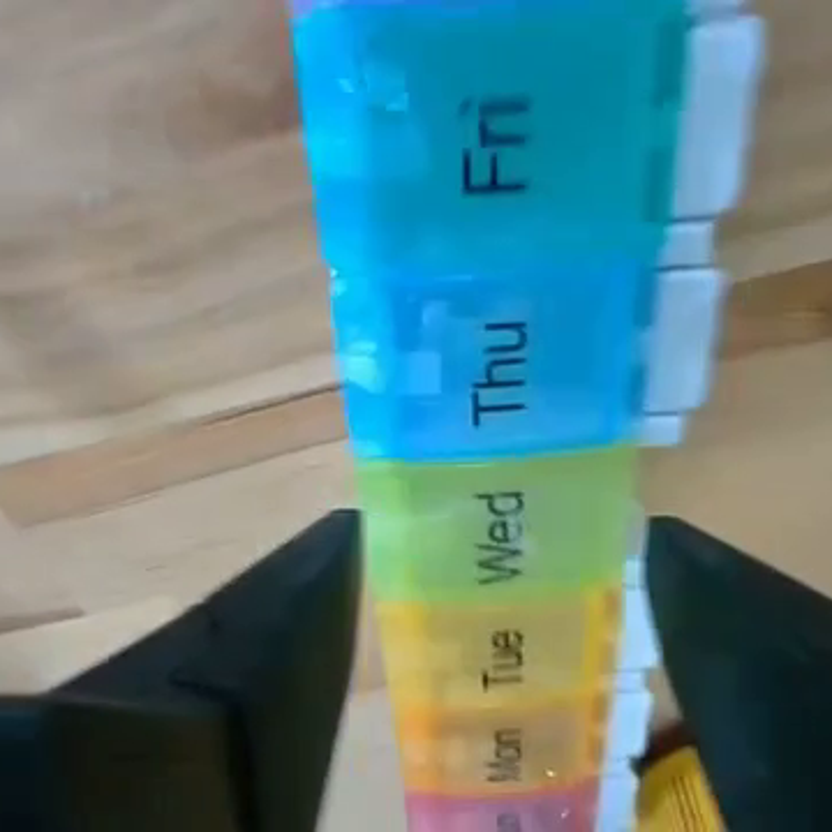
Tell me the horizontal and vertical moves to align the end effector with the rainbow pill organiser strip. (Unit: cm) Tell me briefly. Move 0.5 cm to the left and 5.8 cm up.
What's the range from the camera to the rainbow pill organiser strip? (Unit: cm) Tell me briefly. It's roughly 7.4 cm from the lens.
